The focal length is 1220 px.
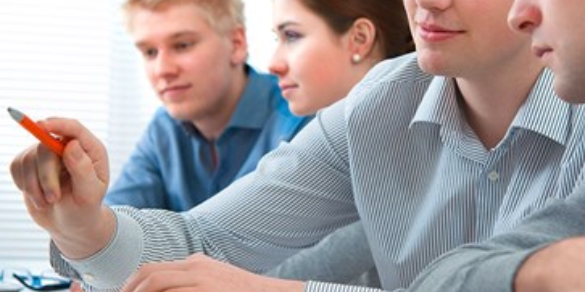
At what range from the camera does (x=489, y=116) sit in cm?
163

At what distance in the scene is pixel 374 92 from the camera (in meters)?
1.70

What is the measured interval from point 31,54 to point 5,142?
13.6 inches

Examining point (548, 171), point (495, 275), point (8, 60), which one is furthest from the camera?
point (8, 60)

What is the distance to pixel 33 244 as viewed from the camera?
15.3ft

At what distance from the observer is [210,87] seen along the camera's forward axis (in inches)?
135

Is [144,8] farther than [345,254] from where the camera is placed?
Yes

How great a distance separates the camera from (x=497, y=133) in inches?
64.1

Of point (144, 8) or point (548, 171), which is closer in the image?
point (548, 171)

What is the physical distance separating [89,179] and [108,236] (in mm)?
116

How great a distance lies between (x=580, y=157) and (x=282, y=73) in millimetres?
1661

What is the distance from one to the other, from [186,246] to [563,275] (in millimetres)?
873

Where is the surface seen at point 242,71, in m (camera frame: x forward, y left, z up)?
(3.59, 0.15, 0.22)

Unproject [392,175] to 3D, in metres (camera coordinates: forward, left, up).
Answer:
(1.66, -0.14, -0.04)

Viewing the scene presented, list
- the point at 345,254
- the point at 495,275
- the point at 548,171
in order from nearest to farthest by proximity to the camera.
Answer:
1. the point at 495,275
2. the point at 548,171
3. the point at 345,254

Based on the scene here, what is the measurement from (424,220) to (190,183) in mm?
1840

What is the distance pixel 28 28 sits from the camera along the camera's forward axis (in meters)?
4.61

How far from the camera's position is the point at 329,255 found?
2033 mm

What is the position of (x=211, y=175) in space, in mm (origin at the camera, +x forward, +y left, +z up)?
(3373, 221, -79)

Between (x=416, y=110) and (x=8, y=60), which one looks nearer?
(x=416, y=110)

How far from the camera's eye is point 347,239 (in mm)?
2022

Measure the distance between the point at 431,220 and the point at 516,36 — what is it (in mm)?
280

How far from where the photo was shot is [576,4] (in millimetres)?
1029
